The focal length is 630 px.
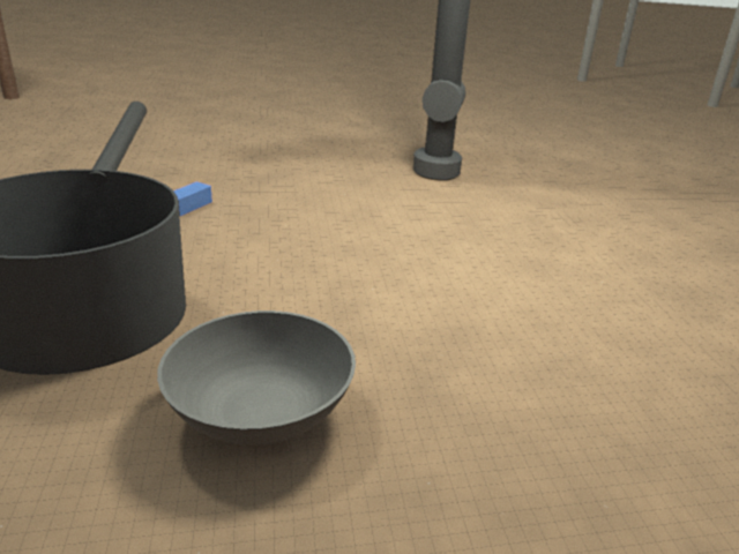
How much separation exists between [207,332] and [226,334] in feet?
0.059

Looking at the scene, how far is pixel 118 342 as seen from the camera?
569 mm

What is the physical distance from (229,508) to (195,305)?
27.4 centimetres

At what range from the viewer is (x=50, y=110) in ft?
4.097

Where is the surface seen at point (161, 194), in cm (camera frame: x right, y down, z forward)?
(-21.2, -8.4, 65.5)

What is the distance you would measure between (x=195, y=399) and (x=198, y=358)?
0.039 meters

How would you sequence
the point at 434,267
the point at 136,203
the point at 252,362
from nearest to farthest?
1. the point at 252,362
2. the point at 136,203
3. the point at 434,267

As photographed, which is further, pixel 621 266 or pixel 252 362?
pixel 621 266

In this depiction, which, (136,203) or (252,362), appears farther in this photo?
(136,203)

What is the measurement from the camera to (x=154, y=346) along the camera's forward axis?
601 mm

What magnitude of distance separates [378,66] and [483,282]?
4.186ft

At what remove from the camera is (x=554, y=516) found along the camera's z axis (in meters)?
0.443

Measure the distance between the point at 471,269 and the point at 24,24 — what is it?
75.50 inches

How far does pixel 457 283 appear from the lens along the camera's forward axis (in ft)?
2.410

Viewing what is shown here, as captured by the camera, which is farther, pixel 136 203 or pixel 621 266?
pixel 621 266

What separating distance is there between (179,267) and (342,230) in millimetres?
276

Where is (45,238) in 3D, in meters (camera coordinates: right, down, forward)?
(-0.340, -0.041, 0.685)

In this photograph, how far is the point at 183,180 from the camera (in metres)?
0.970

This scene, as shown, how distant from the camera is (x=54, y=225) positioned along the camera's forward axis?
68.5cm

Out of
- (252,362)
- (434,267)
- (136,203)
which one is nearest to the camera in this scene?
(252,362)

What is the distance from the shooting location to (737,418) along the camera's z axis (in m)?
0.543

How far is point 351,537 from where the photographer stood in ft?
1.390

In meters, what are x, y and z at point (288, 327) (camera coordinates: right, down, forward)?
(-0.073, 0.045, 0.570)
